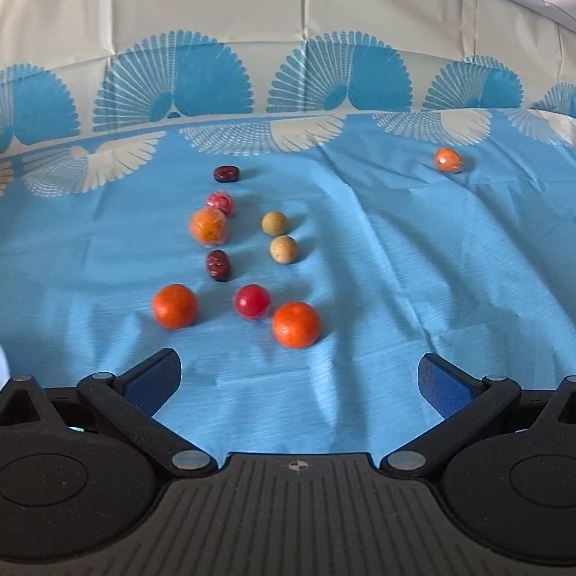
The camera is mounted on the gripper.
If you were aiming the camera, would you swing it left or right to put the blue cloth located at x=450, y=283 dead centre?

right

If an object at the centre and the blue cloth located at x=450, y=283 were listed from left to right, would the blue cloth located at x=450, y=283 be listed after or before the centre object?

after

